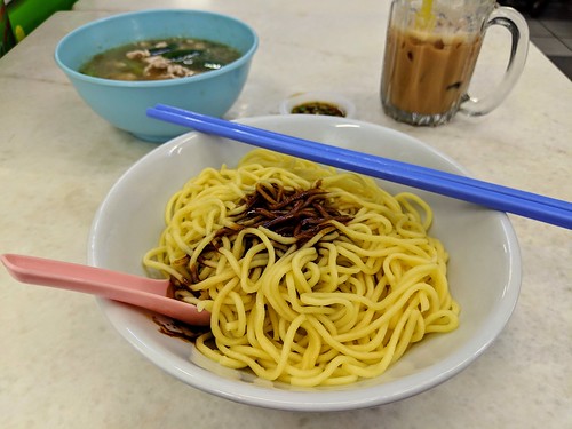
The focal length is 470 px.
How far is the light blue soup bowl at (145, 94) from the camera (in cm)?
36.4
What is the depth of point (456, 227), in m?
0.228
